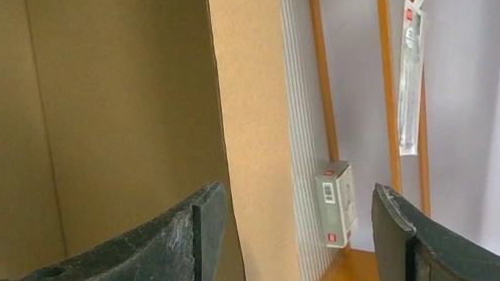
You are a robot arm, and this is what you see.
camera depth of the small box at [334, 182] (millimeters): 598
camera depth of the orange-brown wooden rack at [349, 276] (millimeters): 667
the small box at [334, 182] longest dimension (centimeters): 12
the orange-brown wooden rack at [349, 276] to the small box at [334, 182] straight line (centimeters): 17
